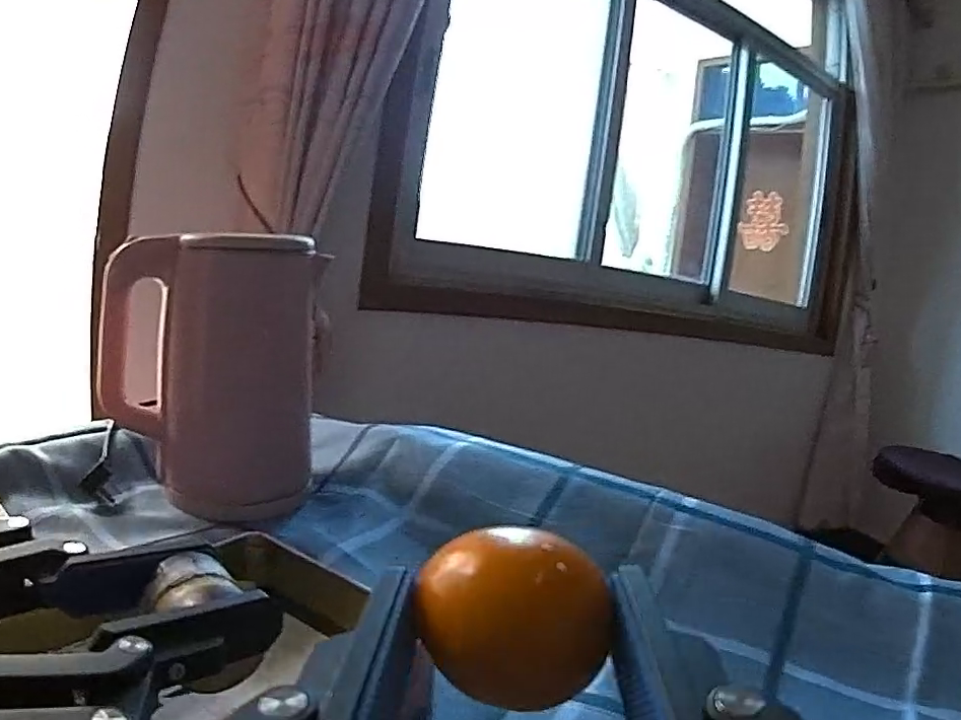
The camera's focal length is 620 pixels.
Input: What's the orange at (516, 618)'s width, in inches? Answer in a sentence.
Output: To grasp the orange at (516, 618), the gripper must open about 1.4 in.
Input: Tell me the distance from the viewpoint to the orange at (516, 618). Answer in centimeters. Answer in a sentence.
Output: The range from the camera to the orange at (516, 618) is 9.9 cm.
